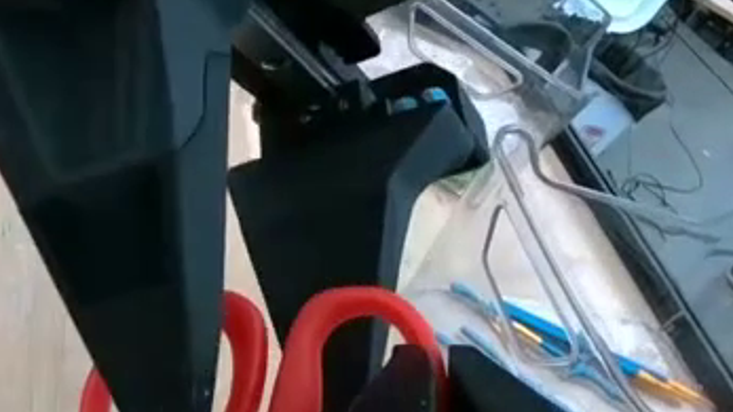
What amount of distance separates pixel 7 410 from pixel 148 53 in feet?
0.61

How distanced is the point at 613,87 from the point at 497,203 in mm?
1680

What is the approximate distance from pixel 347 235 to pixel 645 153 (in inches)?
139.84

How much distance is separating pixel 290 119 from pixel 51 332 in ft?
0.48

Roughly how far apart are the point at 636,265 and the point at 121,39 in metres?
0.49

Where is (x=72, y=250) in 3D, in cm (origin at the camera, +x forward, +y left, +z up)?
(9.2, 4.0, -0.6)

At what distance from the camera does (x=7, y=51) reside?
100mm

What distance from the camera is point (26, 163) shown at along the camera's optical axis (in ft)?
0.31

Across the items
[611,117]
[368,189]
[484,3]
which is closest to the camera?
[368,189]

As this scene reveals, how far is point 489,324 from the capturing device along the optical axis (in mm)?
385

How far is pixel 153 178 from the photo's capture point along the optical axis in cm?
9.0

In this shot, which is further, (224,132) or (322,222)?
(322,222)

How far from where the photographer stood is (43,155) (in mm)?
95

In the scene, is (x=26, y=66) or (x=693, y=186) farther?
(x=693, y=186)

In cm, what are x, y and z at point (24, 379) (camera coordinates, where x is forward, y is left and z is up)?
(23.6, 12.1, -6.1)

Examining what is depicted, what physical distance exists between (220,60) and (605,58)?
2.20 m

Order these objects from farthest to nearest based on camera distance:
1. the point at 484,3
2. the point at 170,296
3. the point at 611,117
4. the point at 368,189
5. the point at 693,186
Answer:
the point at 693,186 > the point at 611,117 > the point at 484,3 > the point at 368,189 > the point at 170,296

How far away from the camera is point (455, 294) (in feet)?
1.28

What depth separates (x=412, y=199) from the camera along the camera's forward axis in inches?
6.38

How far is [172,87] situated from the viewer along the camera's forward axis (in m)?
0.09

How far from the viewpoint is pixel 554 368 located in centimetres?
38.5

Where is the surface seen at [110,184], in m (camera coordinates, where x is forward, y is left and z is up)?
(0.091, 0.034, 0.003)

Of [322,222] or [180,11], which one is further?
[322,222]
